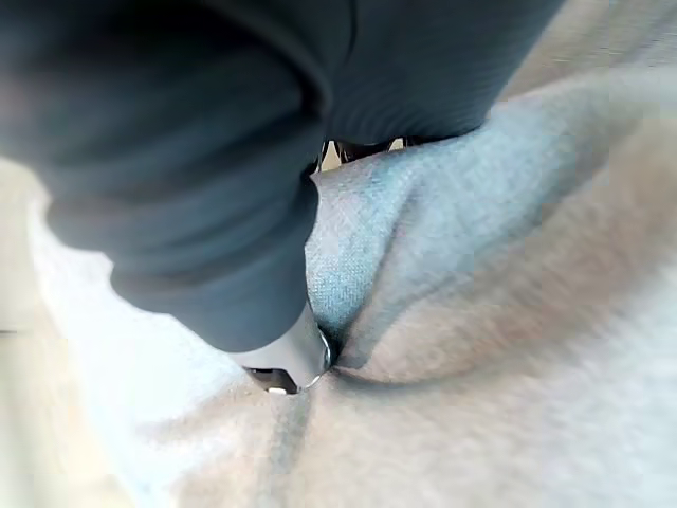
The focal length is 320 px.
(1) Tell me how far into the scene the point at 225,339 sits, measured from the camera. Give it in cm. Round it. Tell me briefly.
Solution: The range from the camera to the point at 225,339 is 9 centimetres.
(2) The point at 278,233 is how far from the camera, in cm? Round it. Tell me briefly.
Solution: The z-distance from the camera to the point at 278,233 is 7 centimetres.
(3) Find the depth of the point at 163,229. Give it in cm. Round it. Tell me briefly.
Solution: The range from the camera to the point at 163,229 is 7 centimetres.
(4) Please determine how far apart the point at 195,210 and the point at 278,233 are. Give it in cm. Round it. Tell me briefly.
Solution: Between the point at 195,210 and the point at 278,233, the distance is 2 centimetres.
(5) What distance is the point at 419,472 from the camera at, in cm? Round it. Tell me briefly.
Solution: Relative to the camera, the point at 419,472 sits at a depth of 8 centimetres.
